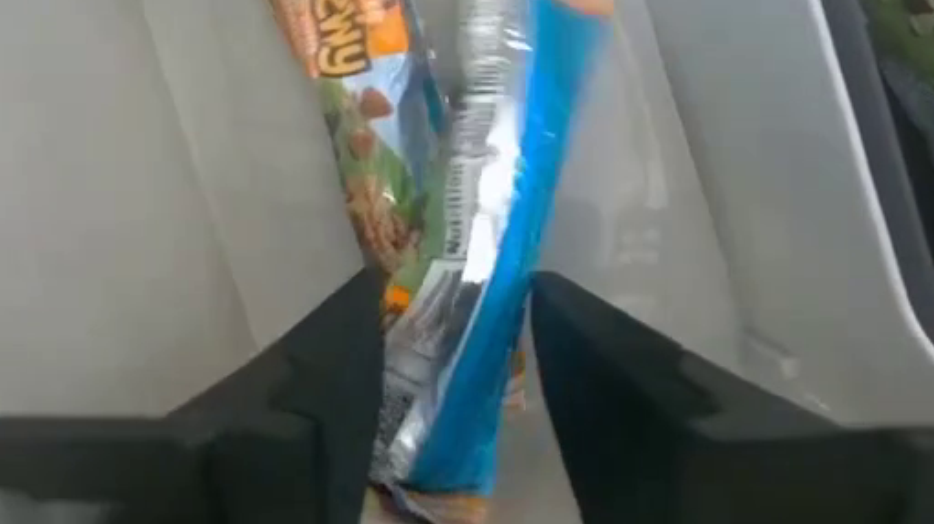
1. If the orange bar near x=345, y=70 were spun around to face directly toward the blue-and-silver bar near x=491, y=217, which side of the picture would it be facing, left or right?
right
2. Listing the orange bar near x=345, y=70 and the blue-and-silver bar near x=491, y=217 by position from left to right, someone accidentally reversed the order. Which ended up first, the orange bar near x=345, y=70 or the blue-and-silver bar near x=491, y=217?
the blue-and-silver bar
